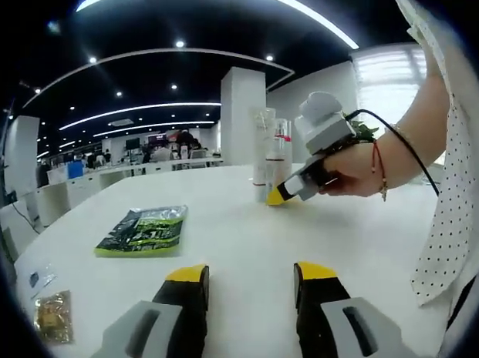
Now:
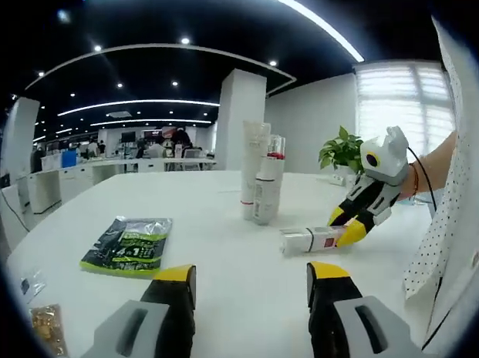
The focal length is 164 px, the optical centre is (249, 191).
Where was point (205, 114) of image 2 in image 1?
[207, 114]
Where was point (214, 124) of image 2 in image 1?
[217, 123]
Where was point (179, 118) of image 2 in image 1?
[182, 121]
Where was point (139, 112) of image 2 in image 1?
[141, 119]
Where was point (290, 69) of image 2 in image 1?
[287, 63]
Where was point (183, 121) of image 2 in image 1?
[186, 123]
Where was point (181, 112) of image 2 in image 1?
[183, 114]
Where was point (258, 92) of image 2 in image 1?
[258, 88]
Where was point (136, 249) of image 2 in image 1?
[152, 232]
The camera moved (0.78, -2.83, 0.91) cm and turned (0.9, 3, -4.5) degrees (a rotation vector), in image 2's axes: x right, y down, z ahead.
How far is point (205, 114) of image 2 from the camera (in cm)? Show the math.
Same point in image 1: (207, 114)
Lens distortion: too large to triangulate
Depth ≈ 507.7 cm
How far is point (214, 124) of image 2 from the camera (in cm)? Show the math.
Same point in image 1: (217, 123)
Lens distortion: too large to triangulate
Depth ≈ 504.7 cm
